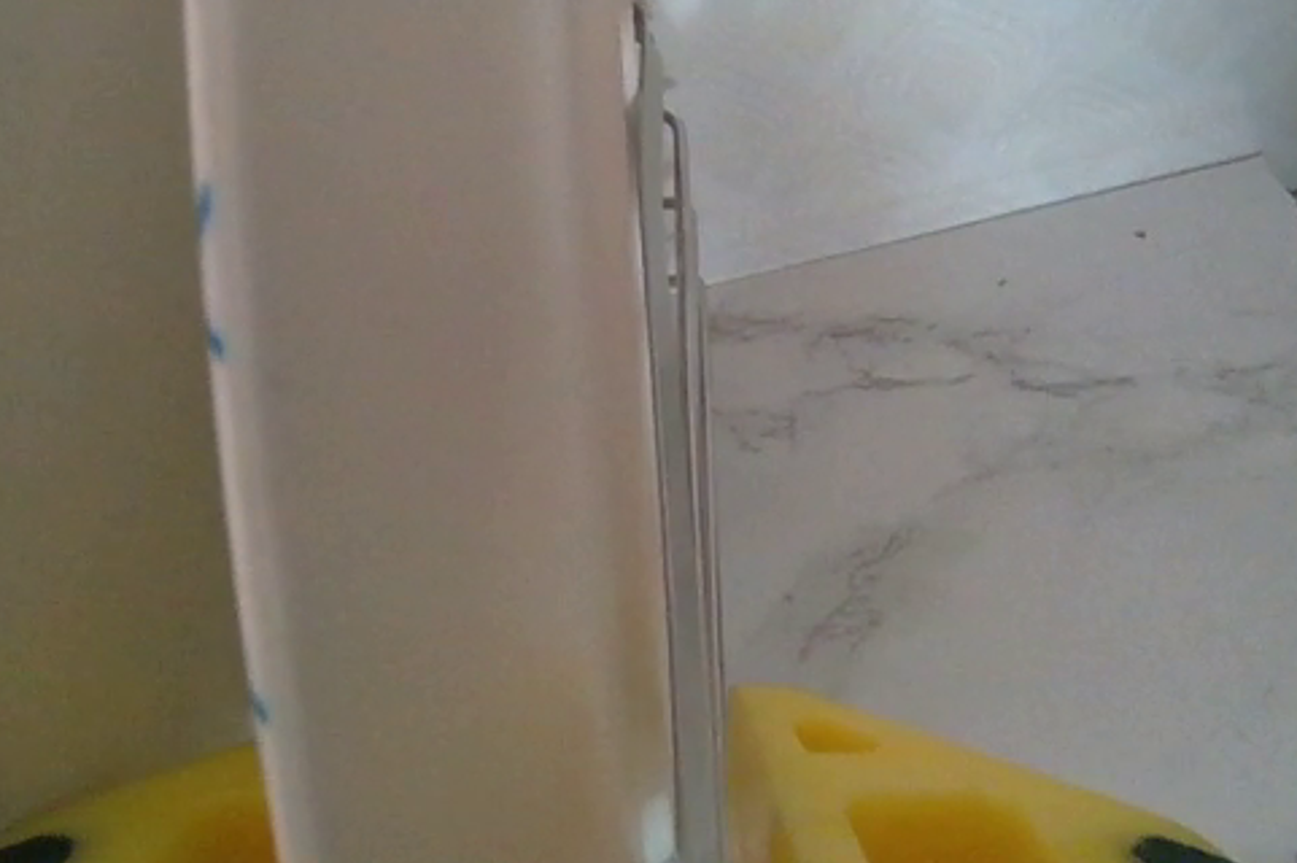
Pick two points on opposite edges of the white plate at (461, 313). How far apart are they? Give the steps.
Actual size ≈ 2.2 cm
Opposite edges: (215, 327), (640, 303)
Size in the image = √((640 - 215)² + (327 - 303)²) = 426 px
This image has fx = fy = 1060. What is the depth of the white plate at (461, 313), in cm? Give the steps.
Depth = focal length · actual size / size in the image = 1060 · 2.2 / 426 = 5.5 cm
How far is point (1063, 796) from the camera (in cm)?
6.9
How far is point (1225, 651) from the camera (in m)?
0.22
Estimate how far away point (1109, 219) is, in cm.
31.3
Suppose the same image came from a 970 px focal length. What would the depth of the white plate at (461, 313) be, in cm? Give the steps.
Depth = focal length · actual size / size in the image = 970 · 2.2 / 426 = 5.0 cm
